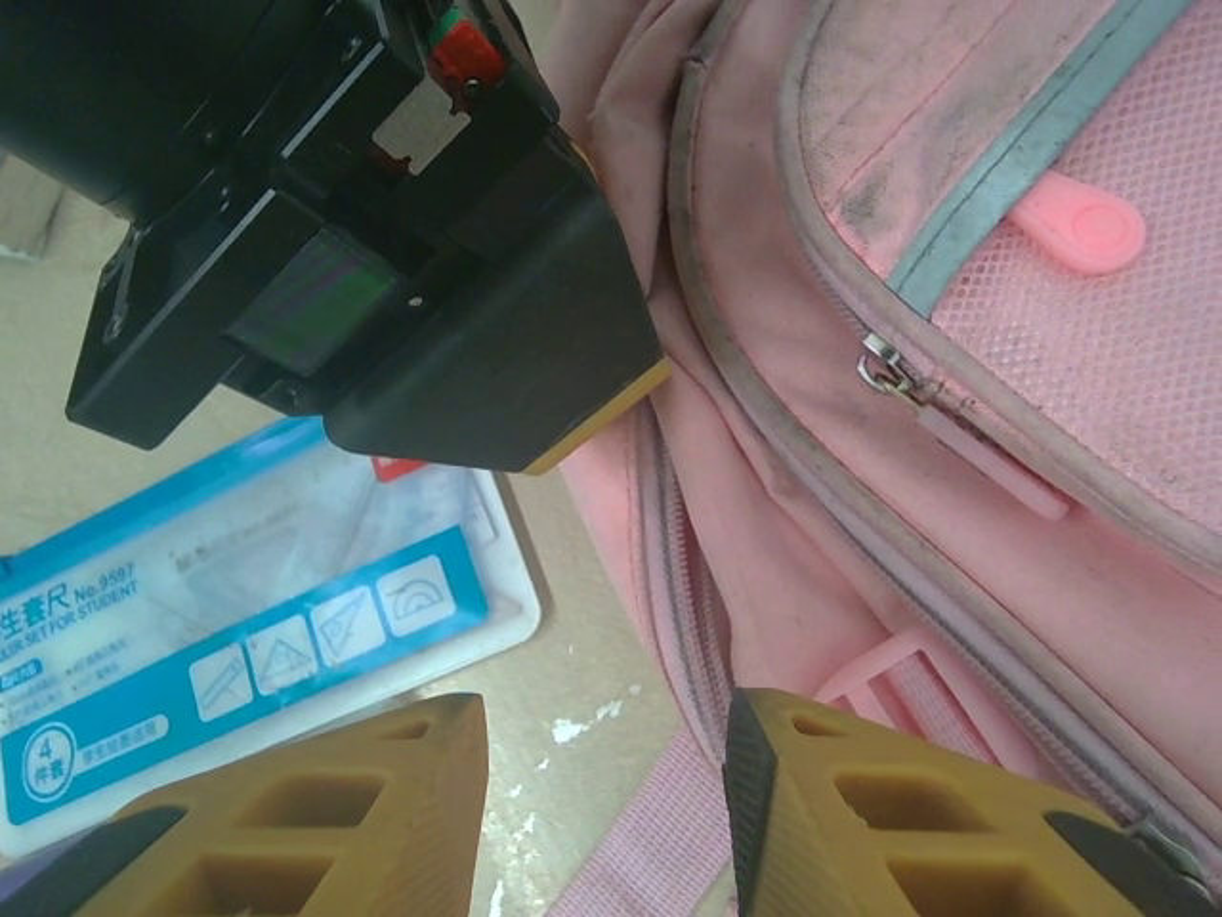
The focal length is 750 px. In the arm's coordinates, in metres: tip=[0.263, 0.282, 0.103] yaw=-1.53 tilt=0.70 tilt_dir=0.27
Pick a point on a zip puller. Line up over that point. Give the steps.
Zip puller: pixel (881, 367)
Spot straight below the gripper: (677, 679)
Gap right in the image ≈ 0.041 m
Gap up in the image ≈ 0.055 m
Image right, in the arm's axes = (cos(yaw), sin(yaw)) = (cos(-1.53), sin(-1.53)) = (0.041, -0.999)
Image up, in the arm's axes = (-sin(yaw), cos(yaw)) = (0.999, 0.041)
Move = gap right × image right + gap up × image up = 0.041 × (0.041, -0.999) + 0.055 × (0.999, 0.041) = (0.057, -0.039) m
New position = tip + move = (0.263, 0.282) + (0.057, -0.039) = (0.320, 0.243) m
Distance to move = √(0.057² + (-0.039)²) = 0.069 m
Lined up to begin with (within 0.02 m)? 0.069 ≥ 0.02, so no
